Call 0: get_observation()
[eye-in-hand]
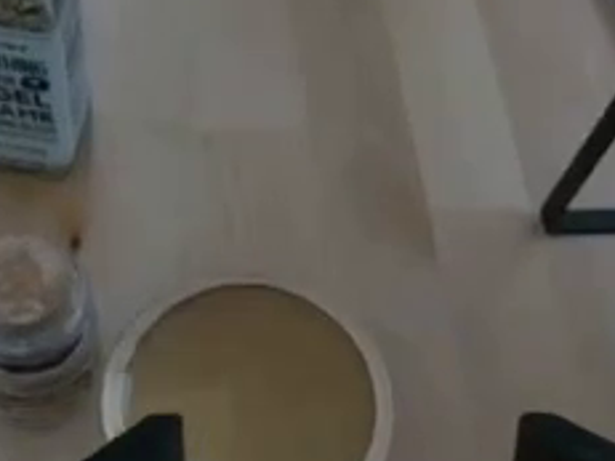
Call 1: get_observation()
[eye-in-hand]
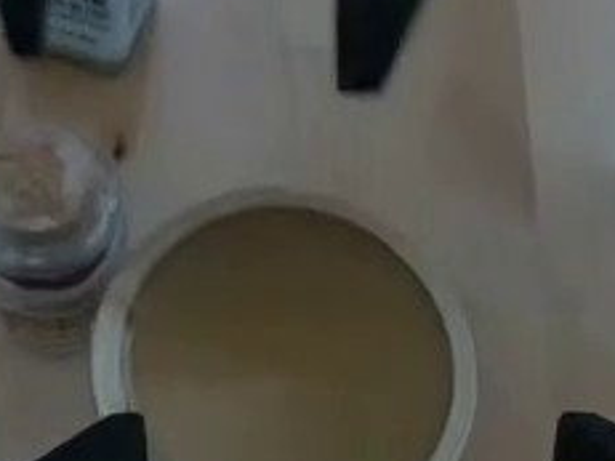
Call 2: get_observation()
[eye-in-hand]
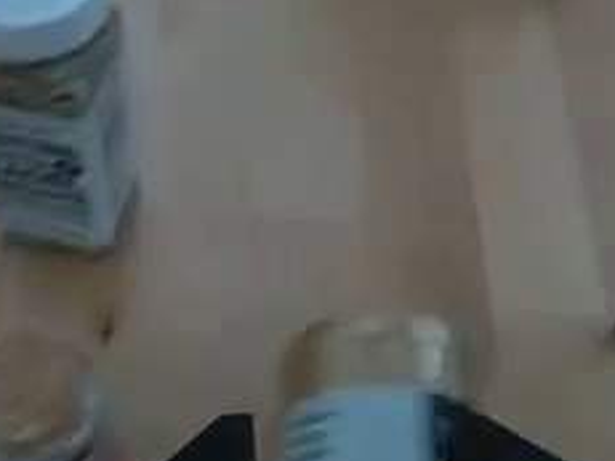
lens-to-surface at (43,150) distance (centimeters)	25.8
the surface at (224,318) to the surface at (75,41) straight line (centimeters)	11.1
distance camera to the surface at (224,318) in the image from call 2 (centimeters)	30.0
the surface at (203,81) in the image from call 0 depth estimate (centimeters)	36.3
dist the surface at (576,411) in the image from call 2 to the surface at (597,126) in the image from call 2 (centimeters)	13.3
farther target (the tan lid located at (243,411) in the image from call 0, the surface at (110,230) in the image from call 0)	surface at (110,230) in the image from call 0
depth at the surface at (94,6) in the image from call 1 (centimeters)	25.8
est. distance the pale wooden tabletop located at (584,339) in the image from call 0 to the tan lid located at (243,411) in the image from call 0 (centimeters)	19.1
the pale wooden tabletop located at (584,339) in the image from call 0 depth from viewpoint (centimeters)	32.3
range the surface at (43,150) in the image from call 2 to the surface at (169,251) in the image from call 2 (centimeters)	7.0
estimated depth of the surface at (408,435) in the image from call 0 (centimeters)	29.0
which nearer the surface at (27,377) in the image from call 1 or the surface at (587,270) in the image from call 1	surface at (27,377) in the image from call 1
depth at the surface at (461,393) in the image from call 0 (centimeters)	30.2
